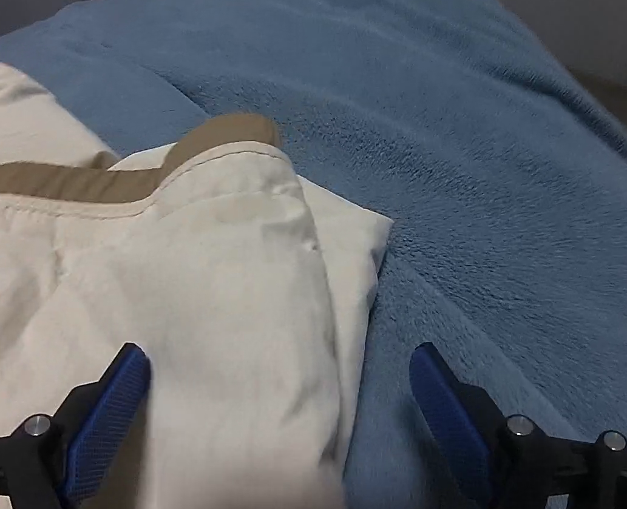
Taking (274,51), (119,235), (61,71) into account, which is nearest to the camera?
(119,235)

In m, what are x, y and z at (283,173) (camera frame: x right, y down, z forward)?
(-0.013, -0.036, 0.166)

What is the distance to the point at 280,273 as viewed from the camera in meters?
0.134

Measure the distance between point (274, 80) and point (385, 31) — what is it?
0.115 meters

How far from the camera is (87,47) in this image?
40.3 centimetres

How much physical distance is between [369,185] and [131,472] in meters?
0.160

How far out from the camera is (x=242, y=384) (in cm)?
10.9

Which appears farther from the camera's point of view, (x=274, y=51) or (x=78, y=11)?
(x=78, y=11)

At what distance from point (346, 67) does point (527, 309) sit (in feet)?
0.651

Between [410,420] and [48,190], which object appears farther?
[48,190]

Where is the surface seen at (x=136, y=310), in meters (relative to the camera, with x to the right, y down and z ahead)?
(-0.066, 0.021, 0.128)

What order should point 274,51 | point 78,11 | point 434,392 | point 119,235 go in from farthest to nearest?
point 78,11 > point 274,51 > point 119,235 > point 434,392

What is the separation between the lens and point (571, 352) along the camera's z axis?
123 mm

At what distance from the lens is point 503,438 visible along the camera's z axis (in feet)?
0.213

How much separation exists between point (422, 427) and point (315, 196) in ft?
0.365

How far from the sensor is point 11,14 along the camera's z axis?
1186 mm

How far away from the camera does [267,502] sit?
3.54 inches

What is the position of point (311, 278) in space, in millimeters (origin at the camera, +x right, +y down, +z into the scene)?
(-1, 9, 138)

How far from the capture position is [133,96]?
266mm

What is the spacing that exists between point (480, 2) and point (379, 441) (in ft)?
1.430

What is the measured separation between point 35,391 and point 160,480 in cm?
6.5

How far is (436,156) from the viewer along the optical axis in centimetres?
18.4

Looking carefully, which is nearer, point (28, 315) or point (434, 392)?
point (434, 392)
